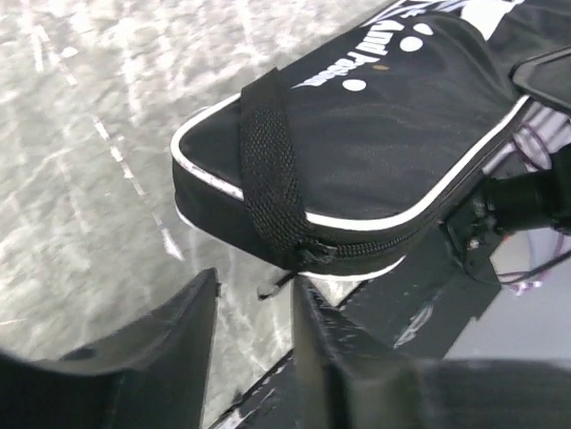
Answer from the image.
### Where along the depth axis is pixel (337, 294), counting from the camera (centimeters)?
about 34.5 centimeters

### Tell me the distance from the viewpoint to pixel (232, 40). Report lengths in centimeters.
about 33.0 centimeters

### Check which of pixel (379, 305) and pixel (284, 315) is farther from the camera.
pixel (379, 305)

### What depth would a depth sensor at the camera report for pixel (366, 90) (centimeters)?
about 20.1 centimeters

### is pixel (211, 90) closer than 80 centimeters to the camera
yes

